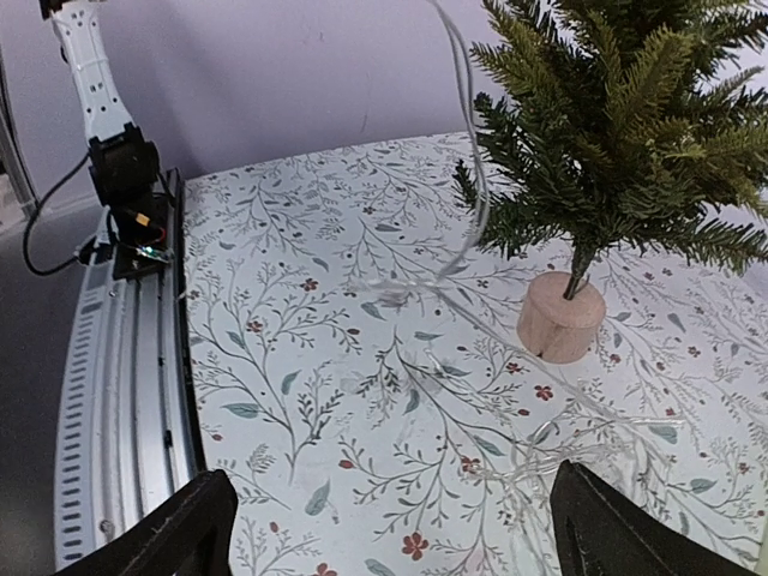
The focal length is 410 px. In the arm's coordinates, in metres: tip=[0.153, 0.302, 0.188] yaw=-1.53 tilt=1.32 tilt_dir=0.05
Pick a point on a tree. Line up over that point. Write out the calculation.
Tree: at (617, 138)
Going straight down, the gripper lands: below the image
Gap right in the image ≈ 0.129 m
Gap up in the image ≈ 0.160 m
Image right, in the arm's axes = (cos(yaw), sin(yaw)) = (cos(-1.53), sin(-1.53)) = (0.041, -0.999)
Image up, in the arm's axes = (-sin(yaw), cos(yaw)) = (0.999, 0.041)
Move = gap right · image right + gap up · image up = 0.129 · (0.041, -0.999) + 0.160 · (0.999, 0.041) = (0.165, -0.122) m
Goal = tip + move = (0.153, 0.302) + (0.165, -0.122) = (0.318, 0.180) m
Distance to move = √(0.165² + (-0.122)²) = 0.205 m
Lined up before the move (within 0.02 m)? 0.205 ≥ 0.02, so no
